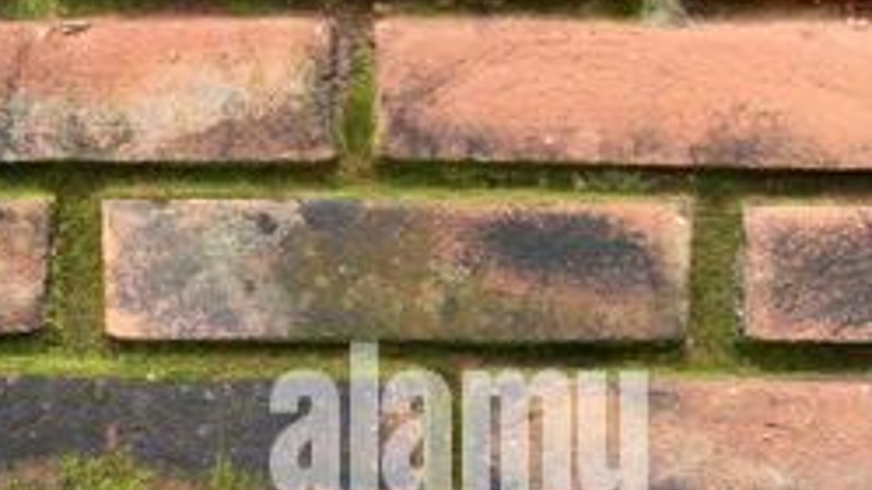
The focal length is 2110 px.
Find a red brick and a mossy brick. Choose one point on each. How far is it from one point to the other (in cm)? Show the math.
Red brick: at (674, 96), depth ~ 75.7 cm
Mossy brick: at (400, 271), depth ~ 76.4 cm
Difference across the image ~ 11.6 cm
Depth difference = 76.4 - 75.7 = 0.7 cm
Total distance = sqrt(difference across the image**2 + depth difference**2) = sqrt(11.6**2 + 0.7**2) = 11.6 cm
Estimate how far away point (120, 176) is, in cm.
76.7
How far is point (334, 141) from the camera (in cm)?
76.2
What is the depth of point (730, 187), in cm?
76.6
